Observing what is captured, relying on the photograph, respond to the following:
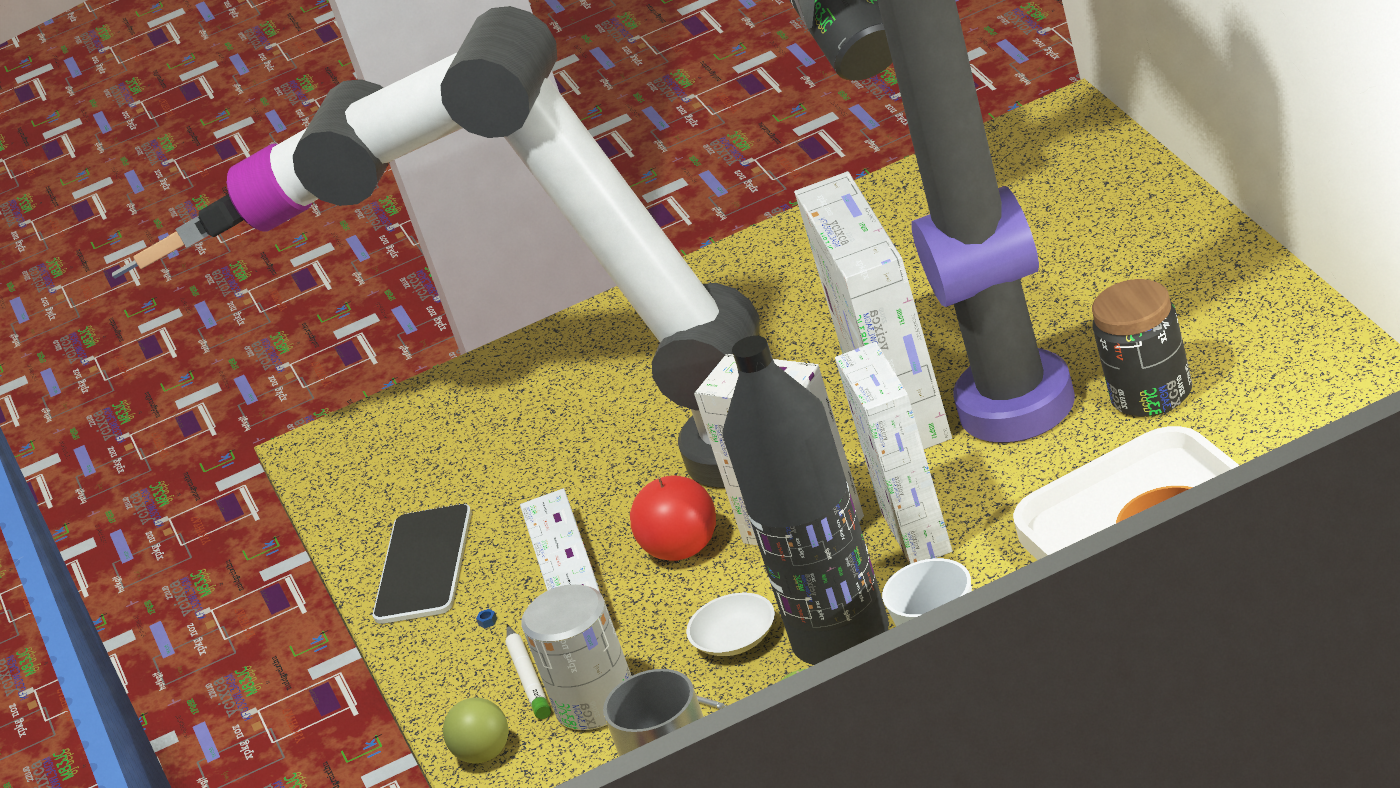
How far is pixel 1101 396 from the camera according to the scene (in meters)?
3.122

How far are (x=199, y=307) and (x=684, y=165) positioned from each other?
74.8 centimetres

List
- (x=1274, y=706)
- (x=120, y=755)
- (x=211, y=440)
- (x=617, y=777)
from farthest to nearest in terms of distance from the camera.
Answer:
1. (x=211, y=440)
2. (x=120, y=755)
3. (x=1274, y=706)
4. (x=617, y=777)

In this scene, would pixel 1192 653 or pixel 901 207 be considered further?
pixel 901 207

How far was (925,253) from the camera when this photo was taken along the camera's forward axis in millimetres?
3031

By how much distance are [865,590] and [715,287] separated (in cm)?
38.5

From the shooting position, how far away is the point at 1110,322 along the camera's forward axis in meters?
3.024

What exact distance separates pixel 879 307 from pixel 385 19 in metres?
1.402

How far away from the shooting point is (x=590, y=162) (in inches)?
118.72

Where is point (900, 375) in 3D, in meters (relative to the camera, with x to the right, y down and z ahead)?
(0.183, -0.017, 3.080)

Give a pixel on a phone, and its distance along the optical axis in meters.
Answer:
(422, 564), 3.178 meters

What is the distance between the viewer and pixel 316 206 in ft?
16.908

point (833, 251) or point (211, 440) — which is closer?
point (833, 251)

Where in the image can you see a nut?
(486,618)

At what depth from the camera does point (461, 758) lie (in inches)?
114.51

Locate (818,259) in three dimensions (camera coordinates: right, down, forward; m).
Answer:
(0.111, -0.126, 3.167)

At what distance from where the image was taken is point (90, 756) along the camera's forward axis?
254.6 cm

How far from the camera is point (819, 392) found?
298.1cm

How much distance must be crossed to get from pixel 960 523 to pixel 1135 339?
227 mm
